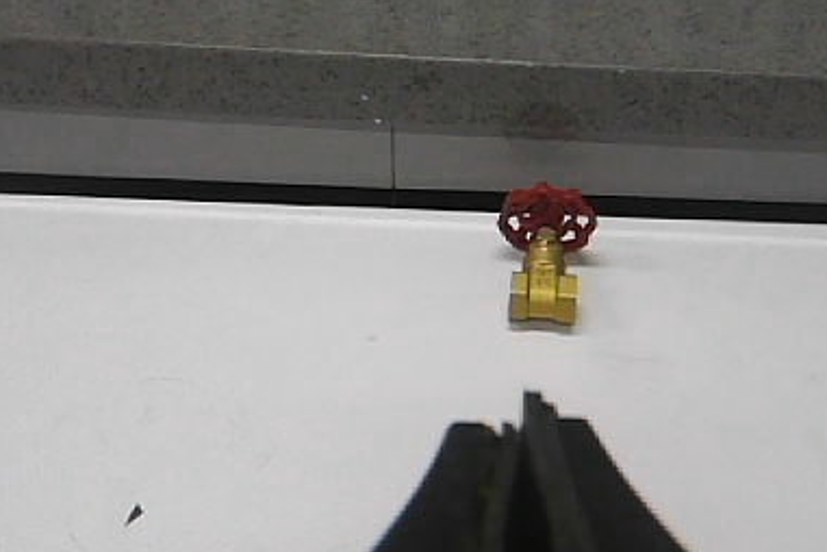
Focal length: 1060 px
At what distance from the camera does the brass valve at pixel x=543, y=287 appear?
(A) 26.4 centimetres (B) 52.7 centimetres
B
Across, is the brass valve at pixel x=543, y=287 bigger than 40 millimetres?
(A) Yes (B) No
B
